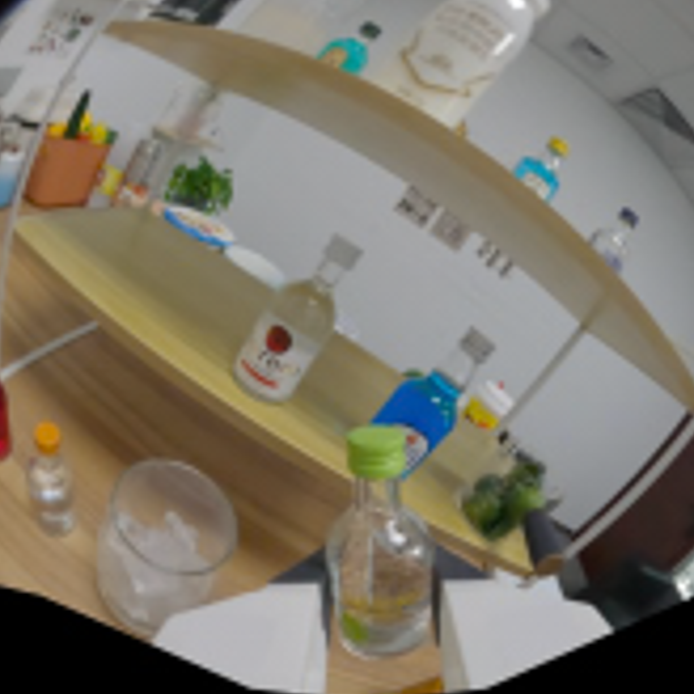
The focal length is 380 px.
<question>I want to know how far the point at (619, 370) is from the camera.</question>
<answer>~190 cm.</answer>
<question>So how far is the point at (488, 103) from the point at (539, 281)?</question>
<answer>~188 cm.</answer>
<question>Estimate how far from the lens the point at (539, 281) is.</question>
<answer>~31 cm.</answer>
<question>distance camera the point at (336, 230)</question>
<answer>~191 cm.</answer>
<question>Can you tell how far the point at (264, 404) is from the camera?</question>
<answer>~21 cm.</answer>
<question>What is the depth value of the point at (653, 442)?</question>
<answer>~201 cm.</answer>
